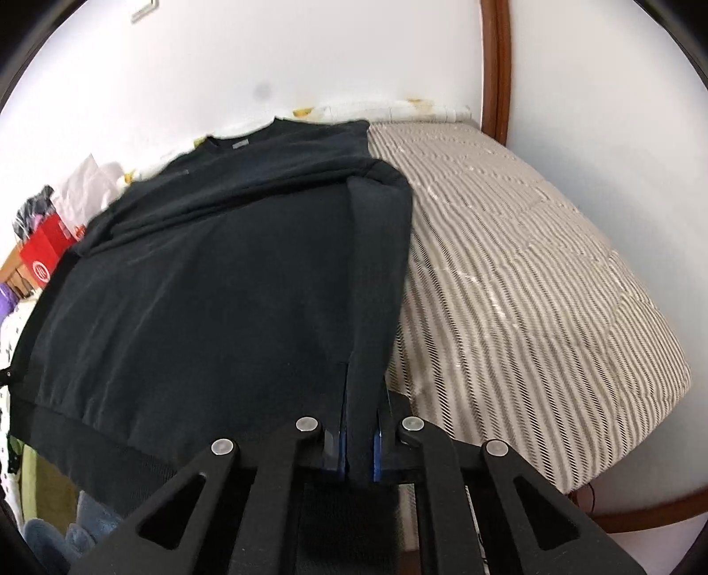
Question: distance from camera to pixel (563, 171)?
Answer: Estimated at 0.383 m.

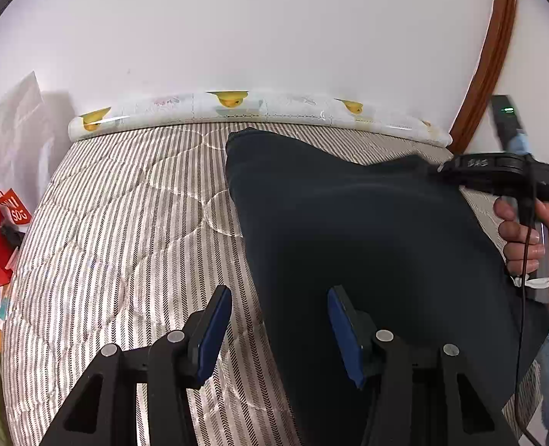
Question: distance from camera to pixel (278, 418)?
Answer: Estimated at 0.122 m.

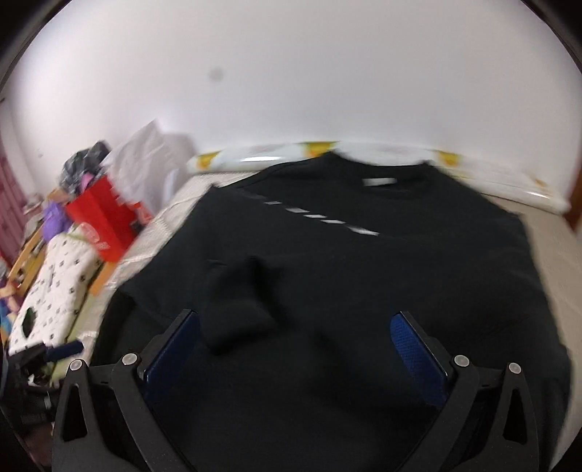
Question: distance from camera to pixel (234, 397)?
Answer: Estimated at 0.160 m.

